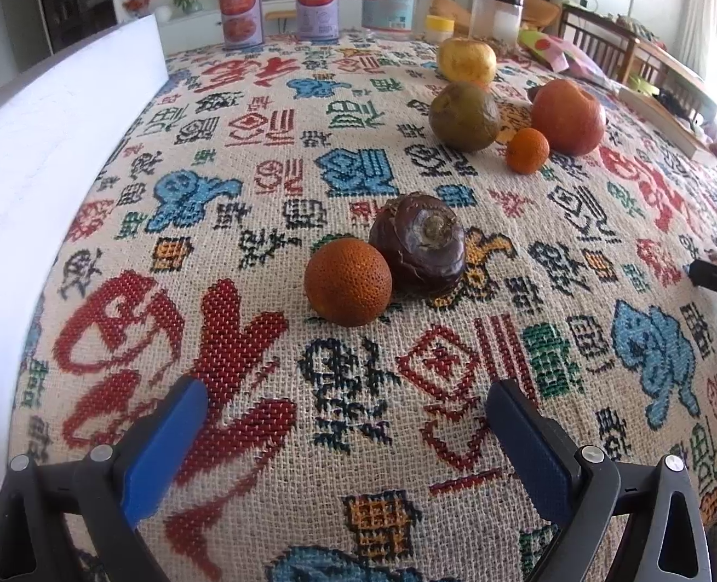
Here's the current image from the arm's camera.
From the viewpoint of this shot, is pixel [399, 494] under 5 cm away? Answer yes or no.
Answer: no
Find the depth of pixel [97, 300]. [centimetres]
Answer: It's about 13.0 cm away.
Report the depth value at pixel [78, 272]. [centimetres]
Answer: The camera is 13.9 cm from pixel [78, 272].
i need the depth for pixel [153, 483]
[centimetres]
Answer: Its depth is about 6.3 cm.
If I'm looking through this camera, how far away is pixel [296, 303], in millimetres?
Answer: Maybe 135 mm.
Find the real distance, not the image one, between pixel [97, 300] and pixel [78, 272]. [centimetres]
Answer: Around 3.2 cm.
